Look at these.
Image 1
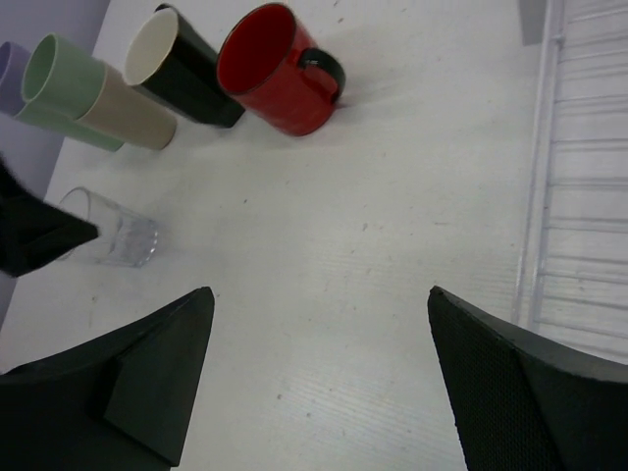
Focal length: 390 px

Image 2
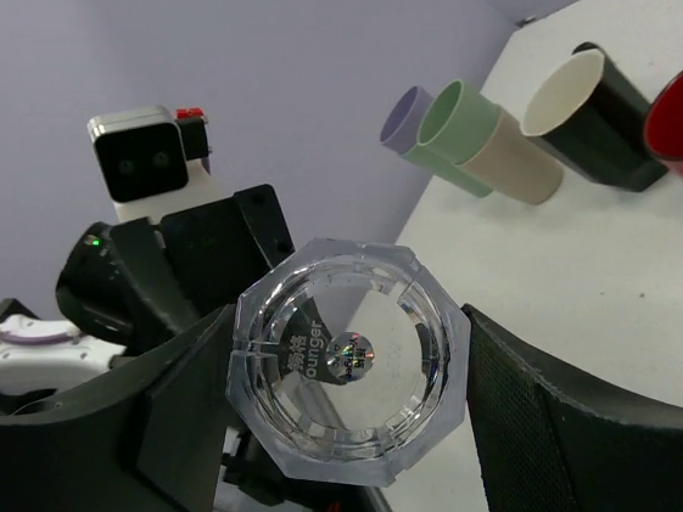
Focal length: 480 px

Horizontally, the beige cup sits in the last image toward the right.
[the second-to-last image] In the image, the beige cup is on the left.
